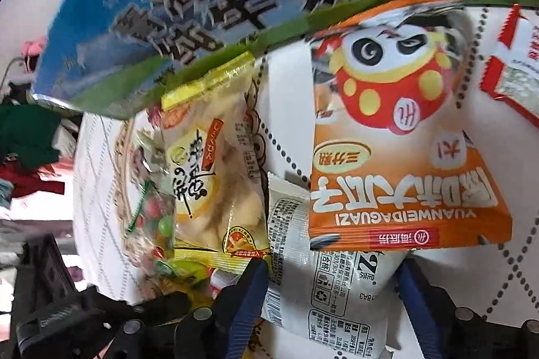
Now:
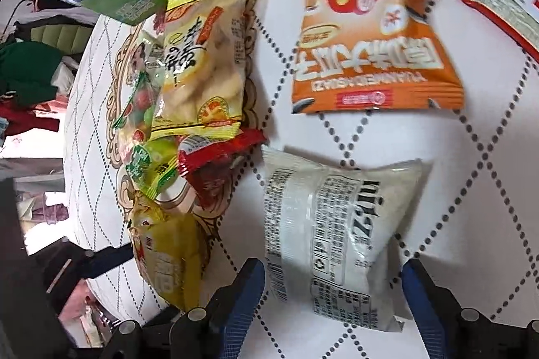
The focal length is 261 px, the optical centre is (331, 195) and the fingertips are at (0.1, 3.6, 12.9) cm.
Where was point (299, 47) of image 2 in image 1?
[316, 170]
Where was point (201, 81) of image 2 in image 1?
[217, 204]
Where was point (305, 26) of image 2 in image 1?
[320, 140]
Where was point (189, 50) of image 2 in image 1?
[196, 176]
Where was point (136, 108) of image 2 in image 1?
[149, 219]
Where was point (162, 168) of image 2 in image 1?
[189, 279]
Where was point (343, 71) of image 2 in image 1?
[378, 206]
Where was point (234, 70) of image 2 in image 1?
[250, 188]
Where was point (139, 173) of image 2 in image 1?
[164, 280]
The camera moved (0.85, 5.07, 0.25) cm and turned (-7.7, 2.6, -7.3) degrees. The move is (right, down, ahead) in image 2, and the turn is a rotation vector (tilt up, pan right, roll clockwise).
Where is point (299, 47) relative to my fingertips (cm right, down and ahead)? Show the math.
Match in image 1: (316, 170)
Lens distortion: too large to triangulate
Estimated depth ≈ 12.1 cm
Right of the camera ≈ -1.7 cm
Down from the camera ≈ -7.9 cm
Offset = (right, down, depth) - fingertips = (-1.7, -7.9, 12.1) - (0.1, 3.6, 12.9) = (-1.8, -11.5, -0.8) cm
Is that point where the fingertips would close? no
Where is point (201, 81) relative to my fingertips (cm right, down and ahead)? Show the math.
Match in image 1: (217, 204)
Lens distortion: too large to triangulate
Estimated depth ≈ 13.4 cm
Right of the camera ≈ -8.0 cm
Down from the camera ≈ -7.0 cm
Offset = (right, down, depth) - fingertips = (-8.0, -7.0, 13.4) - (0.1, 3.6, 12.9) = (-8.1, -10.6, 0.5) cm
Is that point where the fingertips would close? no
